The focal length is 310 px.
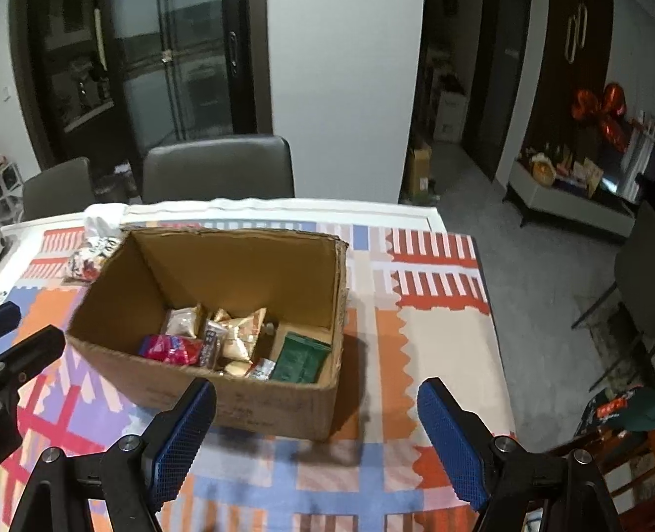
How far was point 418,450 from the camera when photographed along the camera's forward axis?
27.0 centimetres

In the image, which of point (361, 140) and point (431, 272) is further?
point (361, 140)

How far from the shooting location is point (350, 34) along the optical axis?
3.116 feet

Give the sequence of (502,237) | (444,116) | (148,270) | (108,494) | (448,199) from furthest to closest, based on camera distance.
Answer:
(444,116) → (448,199) → (502,237) → (148,270) → (108,494)

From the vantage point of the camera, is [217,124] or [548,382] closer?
[548,382]

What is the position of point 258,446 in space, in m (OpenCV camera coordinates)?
(-0.071, 0.186, 0.271)

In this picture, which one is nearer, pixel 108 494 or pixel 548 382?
pixel 108 494

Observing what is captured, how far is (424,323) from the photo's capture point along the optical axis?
394 millimetres

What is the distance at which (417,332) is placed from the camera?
384mm

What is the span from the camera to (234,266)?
1.017 ft

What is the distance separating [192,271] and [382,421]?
10.58 inches

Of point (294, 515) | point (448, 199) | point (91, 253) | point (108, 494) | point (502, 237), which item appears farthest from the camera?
point (448, 199)

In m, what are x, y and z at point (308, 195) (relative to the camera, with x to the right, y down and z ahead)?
(-0.090, -0.350, 1.486)

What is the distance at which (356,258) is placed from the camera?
0.486 meters

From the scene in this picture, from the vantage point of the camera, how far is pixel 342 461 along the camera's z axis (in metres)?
0.263

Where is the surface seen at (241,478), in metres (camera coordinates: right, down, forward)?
(-0.086, 0.211, 0.243)

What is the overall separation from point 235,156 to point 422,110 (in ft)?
10.960

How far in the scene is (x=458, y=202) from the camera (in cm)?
211.2

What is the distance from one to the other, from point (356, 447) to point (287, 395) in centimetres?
15.1

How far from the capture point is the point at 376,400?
12.36 inches

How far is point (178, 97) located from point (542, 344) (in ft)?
7.083

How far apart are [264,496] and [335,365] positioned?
180 millimetres

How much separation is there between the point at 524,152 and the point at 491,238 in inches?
32.08
